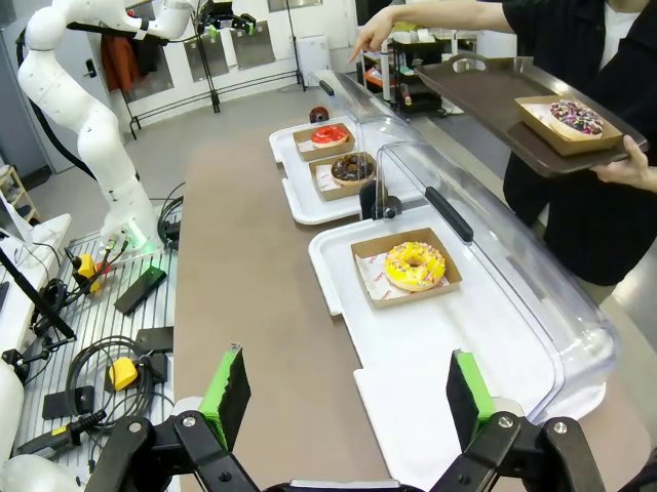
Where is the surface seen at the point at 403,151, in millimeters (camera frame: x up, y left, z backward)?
(151, -109, -521)

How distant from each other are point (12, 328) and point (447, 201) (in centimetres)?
104.2

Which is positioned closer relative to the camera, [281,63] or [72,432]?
[72,432]

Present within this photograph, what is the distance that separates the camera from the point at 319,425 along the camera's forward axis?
0.432 m

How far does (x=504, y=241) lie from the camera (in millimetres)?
362

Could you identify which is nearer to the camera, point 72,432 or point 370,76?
point 72,432

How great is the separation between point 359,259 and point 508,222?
0.273 metres

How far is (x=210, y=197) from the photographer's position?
2.787 feet

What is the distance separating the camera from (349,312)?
21.38 inches

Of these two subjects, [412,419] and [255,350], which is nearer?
[412,419]

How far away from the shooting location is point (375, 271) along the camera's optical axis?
1.948 ft

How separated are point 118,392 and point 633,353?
1.913 m

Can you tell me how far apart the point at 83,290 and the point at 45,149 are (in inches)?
151.73

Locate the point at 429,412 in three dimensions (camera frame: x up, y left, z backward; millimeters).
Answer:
(-193, -122, -416)

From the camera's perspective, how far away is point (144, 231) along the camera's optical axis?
95.2 centimetres

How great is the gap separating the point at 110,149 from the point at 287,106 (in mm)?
2918

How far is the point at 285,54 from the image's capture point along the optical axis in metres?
3.707

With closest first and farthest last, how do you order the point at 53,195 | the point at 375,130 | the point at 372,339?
the point at 372,339 < the point at 375,130 < the point at 53,195

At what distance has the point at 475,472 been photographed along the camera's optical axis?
0.079 metres

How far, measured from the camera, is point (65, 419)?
1.922 feet

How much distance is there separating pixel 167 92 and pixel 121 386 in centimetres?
389.4

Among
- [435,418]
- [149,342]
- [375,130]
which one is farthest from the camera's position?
[149,342]

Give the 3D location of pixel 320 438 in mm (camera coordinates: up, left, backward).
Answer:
(-225, 11, -419)
